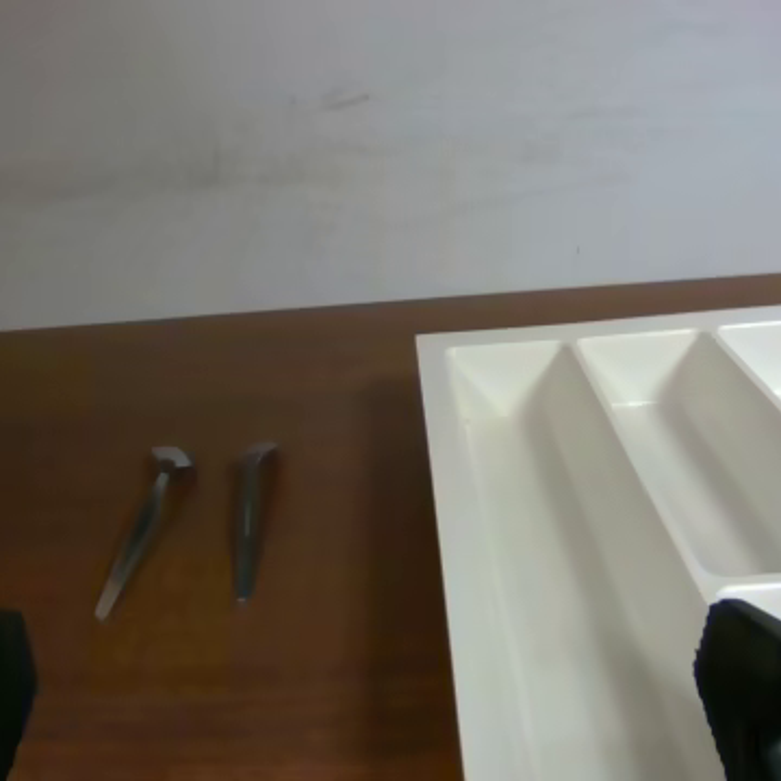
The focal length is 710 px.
Which way is the long shiny metal handle seen at [139, 534] from the fingertips, left or right, and how far?
Left 122 mm
How far is the long shiny metal handle seen at [139, 534] beyond where the jaws currently end, along the gripper axis?
230 mm
